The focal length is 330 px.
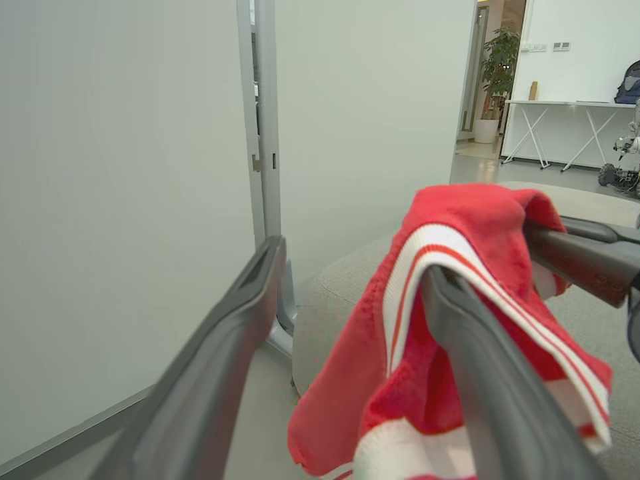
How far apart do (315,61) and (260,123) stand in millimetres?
205

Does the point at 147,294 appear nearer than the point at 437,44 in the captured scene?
Yes

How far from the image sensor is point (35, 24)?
0.401 meters

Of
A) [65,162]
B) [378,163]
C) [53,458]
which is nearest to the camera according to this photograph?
[65,162]

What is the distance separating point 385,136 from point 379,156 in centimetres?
6.5

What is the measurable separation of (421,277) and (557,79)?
4386 mm

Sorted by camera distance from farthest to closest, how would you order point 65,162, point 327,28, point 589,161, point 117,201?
point 589,161
point 327,28
point 117,201
point 65,162

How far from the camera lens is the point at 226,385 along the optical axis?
6.6 cm

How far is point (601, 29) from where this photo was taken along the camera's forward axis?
9.282 feet

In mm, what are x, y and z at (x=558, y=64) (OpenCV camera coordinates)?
(2545, -1881, 3184)

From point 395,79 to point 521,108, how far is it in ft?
11.660

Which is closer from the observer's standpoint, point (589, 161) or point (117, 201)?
point (117, 201)

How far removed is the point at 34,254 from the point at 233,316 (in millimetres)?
555

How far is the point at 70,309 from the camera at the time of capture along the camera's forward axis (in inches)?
20.68

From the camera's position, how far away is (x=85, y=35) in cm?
44.1

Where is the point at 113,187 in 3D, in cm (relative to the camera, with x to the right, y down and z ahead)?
(-32.5, -8.4, 52.4)

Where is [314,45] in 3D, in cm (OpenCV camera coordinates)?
(-1.2, -44.0, 71.6)

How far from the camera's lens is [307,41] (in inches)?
27.58

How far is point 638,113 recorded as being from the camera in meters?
2.498

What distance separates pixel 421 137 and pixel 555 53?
3.367 meters

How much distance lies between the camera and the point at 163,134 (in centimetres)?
55.3

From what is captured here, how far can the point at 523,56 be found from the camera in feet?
11.106
